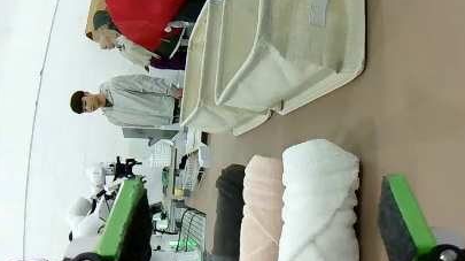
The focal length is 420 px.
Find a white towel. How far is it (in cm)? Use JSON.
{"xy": [319, 236], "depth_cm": 39.1}
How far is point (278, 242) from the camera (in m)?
0.562
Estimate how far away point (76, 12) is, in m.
4.537
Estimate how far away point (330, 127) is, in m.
0.535
